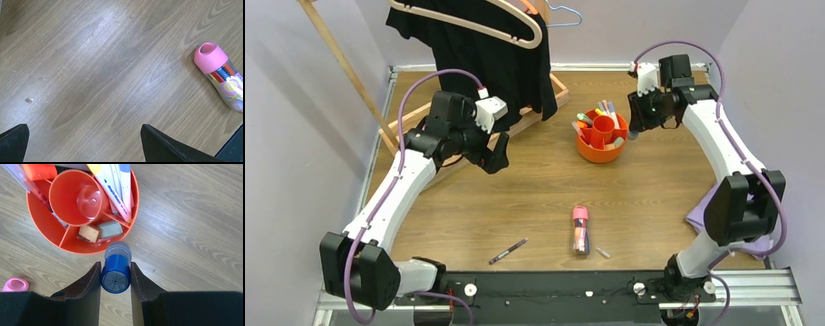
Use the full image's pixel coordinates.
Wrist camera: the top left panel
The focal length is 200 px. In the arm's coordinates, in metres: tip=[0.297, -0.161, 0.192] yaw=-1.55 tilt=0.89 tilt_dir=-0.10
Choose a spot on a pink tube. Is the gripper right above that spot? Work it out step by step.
Pink tube: at (225, 78)
Where the gripper would land: (72, 116)
Error right in the picture ≈ 0.243 m
Error up in the picture ≈ 0.060 m
Picture right, in the arm's axes = (cos(yaw), sin(yaw)) = (cos(-1.55), sin(-1.55)) = (0.021, -1.000)
Picture up, in the arm's axes = (-sin(yaw), cos(yaw)) = (1.000, 0.021)
Move = error right × picture right + error up × picture up = 0.243 × (0.021, -1.000) + 0.060 × (1.000, 0.021) = (0.065, -0.242) m
New position = tip + move = (0.297, -0.161) + (0.065, -0.242) = (0.362, -0.403) m
Length of the move = √(0.065² + (-0.242)²) = 0.251 m
Lined up (within 0.02 m)? 0.251 ≥ 0.02, so no
